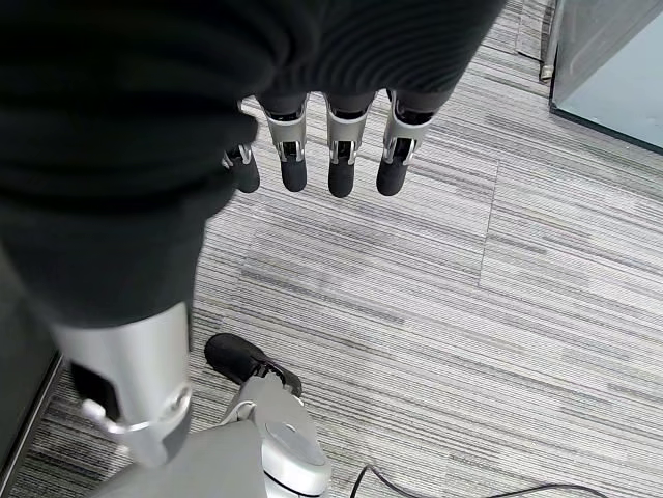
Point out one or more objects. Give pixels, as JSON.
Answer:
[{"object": "striped grey floor", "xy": [517, 312]}]

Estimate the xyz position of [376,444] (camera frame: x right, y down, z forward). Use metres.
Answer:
(0.105, 0.311, 0.567)

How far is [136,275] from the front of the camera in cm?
6.0

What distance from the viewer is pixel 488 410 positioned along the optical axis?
59.5 centimetres

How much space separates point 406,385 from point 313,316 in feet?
0.69

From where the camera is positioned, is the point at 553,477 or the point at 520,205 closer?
the point at 553,477

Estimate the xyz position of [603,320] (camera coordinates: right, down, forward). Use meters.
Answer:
(0.579, 0.112, 0.657)

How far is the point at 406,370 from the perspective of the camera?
602mm

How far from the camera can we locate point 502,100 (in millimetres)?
775

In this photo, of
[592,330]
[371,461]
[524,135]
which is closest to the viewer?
[371,461]

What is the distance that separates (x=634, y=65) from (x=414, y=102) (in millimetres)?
855

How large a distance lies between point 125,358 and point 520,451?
72.4 cm

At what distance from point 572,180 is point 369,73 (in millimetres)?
880

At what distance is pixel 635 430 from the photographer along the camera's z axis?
0.61 metres

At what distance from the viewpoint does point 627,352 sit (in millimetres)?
644

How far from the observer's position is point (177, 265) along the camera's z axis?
66mm

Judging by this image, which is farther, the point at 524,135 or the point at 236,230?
the point at 524,135

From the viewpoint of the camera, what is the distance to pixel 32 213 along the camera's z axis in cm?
5.1
